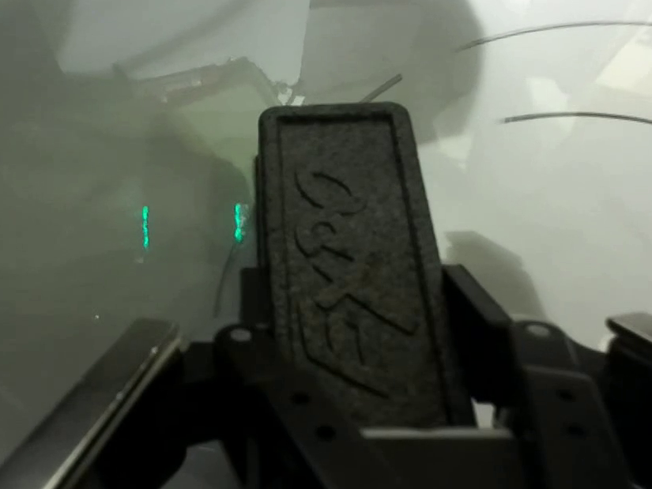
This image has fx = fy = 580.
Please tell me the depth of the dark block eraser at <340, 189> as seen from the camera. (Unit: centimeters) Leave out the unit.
17.9

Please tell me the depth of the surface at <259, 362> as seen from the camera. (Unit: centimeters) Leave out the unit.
10.8

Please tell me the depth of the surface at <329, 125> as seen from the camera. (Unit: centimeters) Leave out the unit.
19.0

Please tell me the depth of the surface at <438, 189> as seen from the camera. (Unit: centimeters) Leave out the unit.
21.8

